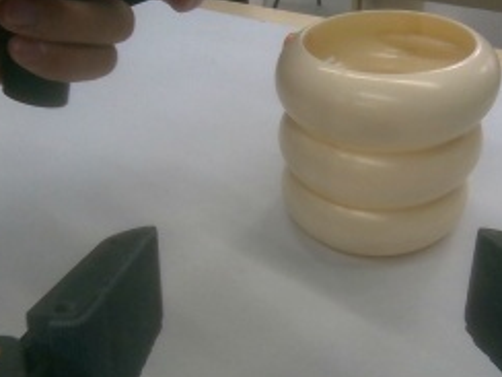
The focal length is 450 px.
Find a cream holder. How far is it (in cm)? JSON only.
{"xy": [396, 186], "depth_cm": 20.1}
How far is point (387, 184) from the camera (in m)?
0.200
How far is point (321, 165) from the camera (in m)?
0.208
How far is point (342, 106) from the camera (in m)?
0.182
